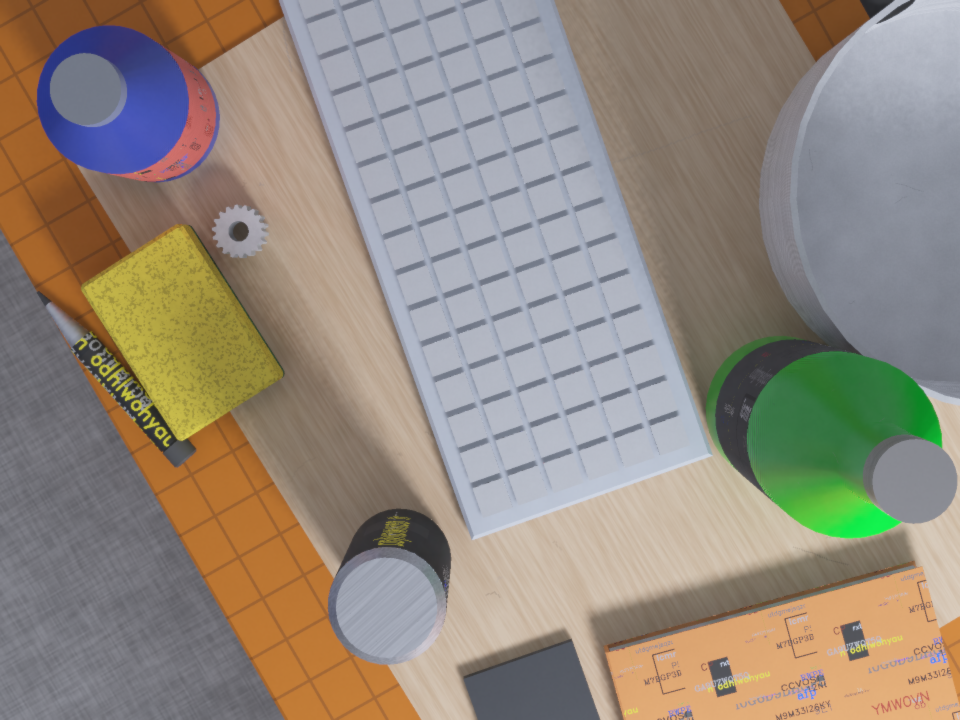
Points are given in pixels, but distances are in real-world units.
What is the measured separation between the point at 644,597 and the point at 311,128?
0.969 ft

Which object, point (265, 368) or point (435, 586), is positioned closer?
point (435, 586)

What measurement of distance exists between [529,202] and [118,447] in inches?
36.11

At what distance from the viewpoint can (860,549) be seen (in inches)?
37.85

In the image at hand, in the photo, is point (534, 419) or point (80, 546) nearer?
point (534, 419)

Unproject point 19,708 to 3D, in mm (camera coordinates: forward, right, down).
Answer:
(1777, -439, 332)

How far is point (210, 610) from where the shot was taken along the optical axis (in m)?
1.771

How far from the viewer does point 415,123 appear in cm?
93.2

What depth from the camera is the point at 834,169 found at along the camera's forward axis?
94.6cm

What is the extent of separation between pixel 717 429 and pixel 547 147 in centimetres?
16.5

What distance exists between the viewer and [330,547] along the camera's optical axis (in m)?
0.962

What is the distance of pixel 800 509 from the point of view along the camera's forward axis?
0.762 meters

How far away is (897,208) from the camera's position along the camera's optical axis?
3.108 feet

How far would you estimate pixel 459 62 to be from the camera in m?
0.931

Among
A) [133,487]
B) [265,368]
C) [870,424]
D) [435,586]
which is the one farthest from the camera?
[133,487]

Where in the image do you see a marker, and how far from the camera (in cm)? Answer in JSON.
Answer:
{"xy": [120, 385], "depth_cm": 94.5}

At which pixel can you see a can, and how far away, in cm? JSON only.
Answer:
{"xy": [391, 588], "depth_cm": 82.8}

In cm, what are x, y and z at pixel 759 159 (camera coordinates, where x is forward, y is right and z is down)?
(95.0, 14.2, -10.2)

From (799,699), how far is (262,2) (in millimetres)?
447
